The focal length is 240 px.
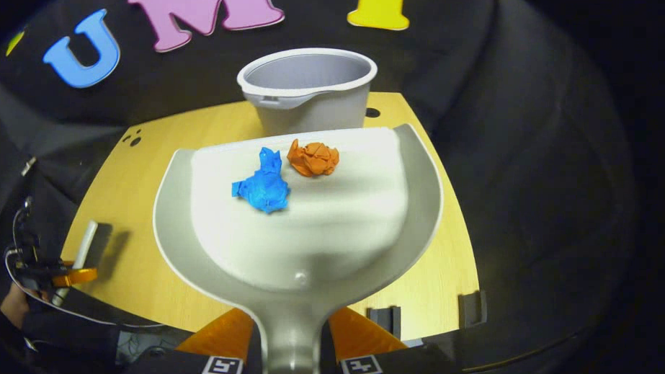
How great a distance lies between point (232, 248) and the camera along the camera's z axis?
0.469ft

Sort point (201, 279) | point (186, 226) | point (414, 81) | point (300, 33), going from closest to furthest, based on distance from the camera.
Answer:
point (201, 279) < point (186, 226) < point (300, 33) < point (414, 81)

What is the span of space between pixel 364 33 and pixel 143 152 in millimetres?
657

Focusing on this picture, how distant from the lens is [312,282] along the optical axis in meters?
0.132

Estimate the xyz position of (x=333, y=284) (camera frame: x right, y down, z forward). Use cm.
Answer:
(0.3, 6.7, 12.9)

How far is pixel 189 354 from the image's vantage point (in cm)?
4.9

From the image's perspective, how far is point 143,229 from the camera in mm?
317

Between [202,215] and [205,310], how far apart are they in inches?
7.77

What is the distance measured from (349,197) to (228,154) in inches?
4.22

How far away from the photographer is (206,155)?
17.6 cm

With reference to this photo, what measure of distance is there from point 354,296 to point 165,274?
12.74 inches

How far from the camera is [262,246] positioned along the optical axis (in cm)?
14.5

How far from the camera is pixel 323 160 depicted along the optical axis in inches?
6.70

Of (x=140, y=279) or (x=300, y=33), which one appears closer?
(x=140, y=279)

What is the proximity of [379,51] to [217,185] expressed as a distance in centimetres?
50.0

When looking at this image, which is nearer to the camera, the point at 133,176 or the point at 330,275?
the point at 330,275

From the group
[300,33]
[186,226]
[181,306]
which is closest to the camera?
[186,226]

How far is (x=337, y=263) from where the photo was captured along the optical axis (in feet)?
0.457

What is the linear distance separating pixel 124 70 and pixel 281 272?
71.2 centimetres

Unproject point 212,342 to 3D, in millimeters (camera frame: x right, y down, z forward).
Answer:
(-48, 76, 67)

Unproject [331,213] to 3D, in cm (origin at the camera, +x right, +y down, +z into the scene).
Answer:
(0.0, 2.1, 15.8)

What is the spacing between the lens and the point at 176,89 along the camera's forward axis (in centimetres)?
48.4

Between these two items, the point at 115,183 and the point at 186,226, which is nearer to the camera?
the point at 186,226
